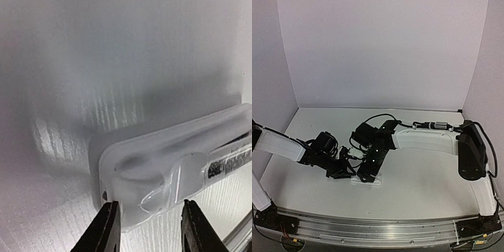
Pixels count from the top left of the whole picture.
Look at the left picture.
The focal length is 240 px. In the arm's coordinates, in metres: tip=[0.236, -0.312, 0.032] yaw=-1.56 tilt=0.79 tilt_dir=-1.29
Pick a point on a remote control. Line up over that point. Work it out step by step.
Remote control: at (177, 151)
Spot straight below the gripper: (140, 207)
Gap right in the image ~ 0.025 m
Gap up in the image ~ 0.020 m
Image right, in the arm's axes = (cos(yaw), sin(yaw)) = (cos(-1.56), sin(-1.56)) = (0.011, -1.000)
Image up, in the arm's axes = (-sin(yaw), cos(yaw)) = (1.000, 0.011)
Move = gap right * image right + gap up * image up = 0.025 * (0.011, -1.000) + 0.020 * (1.000, 0.011) = (0.020, -0.025) m
Goal = tip + move = (0.236, -0.312) + (0.020, -0.025) = (0.256, -0.337) m
Distance to move = sqrt(0.020**2 + (-0.025)**2) = 0.032 m
Lined up before the move (within 0.02 m)? 0.032 >= 0.02, so no
